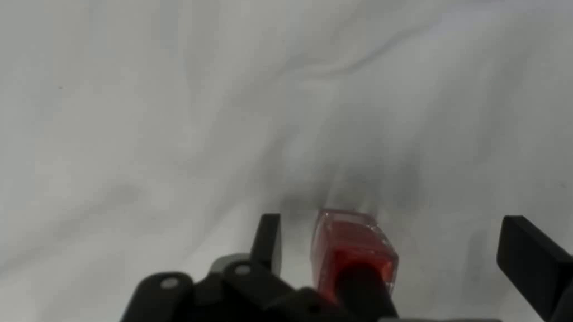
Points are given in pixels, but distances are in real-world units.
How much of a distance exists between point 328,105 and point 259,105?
30 mm

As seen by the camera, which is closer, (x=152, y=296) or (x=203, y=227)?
(x=152, y=296)

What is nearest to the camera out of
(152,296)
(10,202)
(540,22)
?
(152,296)

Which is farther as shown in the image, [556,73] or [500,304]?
[500,304]

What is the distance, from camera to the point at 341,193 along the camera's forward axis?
186mm

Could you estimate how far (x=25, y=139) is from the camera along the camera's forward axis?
184 mm

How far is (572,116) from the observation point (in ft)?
0.570

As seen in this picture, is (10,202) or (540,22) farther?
(10,202)

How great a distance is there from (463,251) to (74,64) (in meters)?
0.191

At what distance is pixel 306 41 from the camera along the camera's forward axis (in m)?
0.174

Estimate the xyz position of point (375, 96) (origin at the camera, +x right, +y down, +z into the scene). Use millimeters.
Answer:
(39, -28, 177)

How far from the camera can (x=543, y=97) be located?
0.174 meters

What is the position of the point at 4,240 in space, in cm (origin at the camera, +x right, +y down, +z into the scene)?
(-12.6, 3.6, 19.2)

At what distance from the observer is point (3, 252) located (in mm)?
193

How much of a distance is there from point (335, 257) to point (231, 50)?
95mm

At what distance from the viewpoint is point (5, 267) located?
19.4 centimetres

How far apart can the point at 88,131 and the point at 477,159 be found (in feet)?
0.564

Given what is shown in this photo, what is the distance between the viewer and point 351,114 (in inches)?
7.05

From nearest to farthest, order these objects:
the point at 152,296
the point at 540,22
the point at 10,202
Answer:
the point at 152,296, the point at 540,22, the point at 10,202

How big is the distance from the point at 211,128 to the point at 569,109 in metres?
0.157

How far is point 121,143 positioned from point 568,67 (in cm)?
19.6

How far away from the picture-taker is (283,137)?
0.182m

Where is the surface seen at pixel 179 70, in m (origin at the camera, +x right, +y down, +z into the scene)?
(-0.045, -0.038, 0.177)
